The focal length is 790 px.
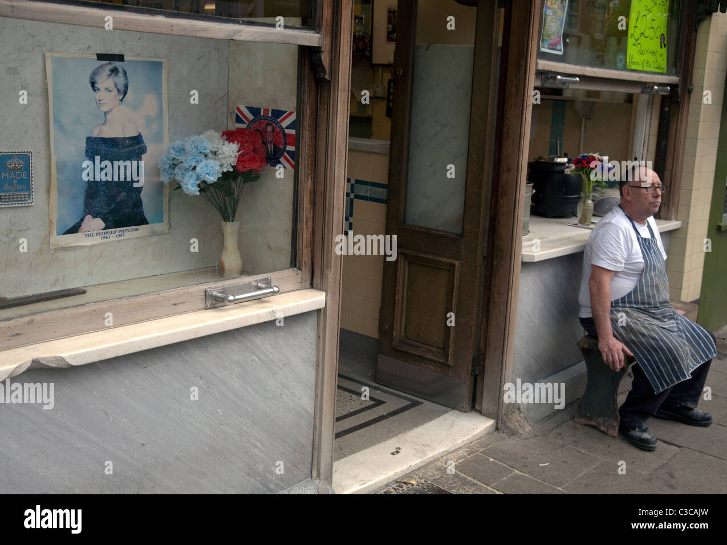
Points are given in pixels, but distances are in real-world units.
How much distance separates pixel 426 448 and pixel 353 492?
0.69 metres

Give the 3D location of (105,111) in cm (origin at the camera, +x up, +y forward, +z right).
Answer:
(62, 305, -100)

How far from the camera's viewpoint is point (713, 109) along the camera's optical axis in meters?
5.99

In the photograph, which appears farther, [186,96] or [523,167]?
[523,167]

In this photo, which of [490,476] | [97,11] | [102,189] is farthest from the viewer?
[490,476]

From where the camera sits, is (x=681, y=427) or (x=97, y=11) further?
(x=681, y=427)

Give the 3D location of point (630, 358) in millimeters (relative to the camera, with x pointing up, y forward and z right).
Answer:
(-497, 4538, 1548)

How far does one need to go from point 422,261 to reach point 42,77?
103 inches

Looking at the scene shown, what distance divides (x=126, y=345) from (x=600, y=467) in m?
2.77

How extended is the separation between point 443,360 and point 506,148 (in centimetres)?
138

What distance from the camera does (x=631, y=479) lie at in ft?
13.8

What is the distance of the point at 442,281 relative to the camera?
4838mm

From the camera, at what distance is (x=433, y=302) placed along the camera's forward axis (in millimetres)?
4920

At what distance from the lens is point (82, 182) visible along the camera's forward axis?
120 inches

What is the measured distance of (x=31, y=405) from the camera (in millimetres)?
2613

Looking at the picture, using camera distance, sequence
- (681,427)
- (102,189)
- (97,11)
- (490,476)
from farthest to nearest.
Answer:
1. (681,427)
2. (490,476)
3. (102,189)
4. (97,11)

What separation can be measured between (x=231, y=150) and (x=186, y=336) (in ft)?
2.82

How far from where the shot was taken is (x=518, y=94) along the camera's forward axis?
4286 millimetres

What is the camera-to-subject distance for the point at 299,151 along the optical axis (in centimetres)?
344

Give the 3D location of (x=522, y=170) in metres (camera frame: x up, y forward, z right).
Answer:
(0.57, 4.37, 0.89)

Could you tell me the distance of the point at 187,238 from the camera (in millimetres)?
3346

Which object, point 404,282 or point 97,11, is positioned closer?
point 97,11
